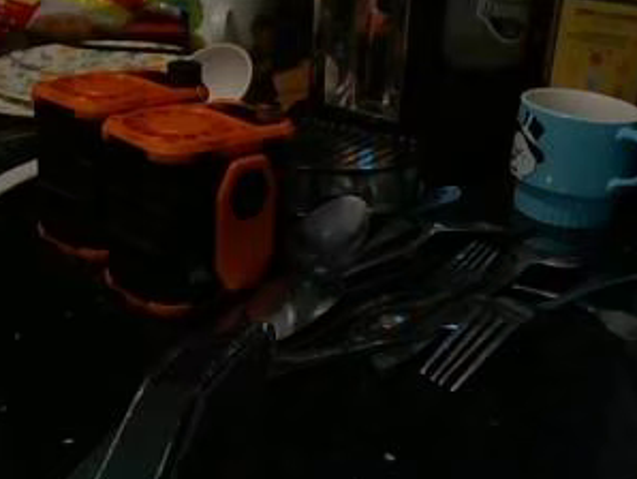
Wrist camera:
- Which object lies further away from the lens, point (x=261, y=45) or point (x=257, y=129)?
[a] point (x=261, y=45)
[b] point (x=257, y=129)
- a
- Can you tell if point (x=221, y=276) is closer to the camera than point (x=144, y=60)?
[a] No
[b] Yes
- b
- Estimate how far from the lens point (x=13, y=31) is.
[a] 21.2 in
[b] 30.1 in
- b
- If I'm looking through this camera, how far away is point (x=281, y=86)?
[a] 31.1 in
[b] 56.6 in
[c] 186.7 in
[d] 102.8 in
- a
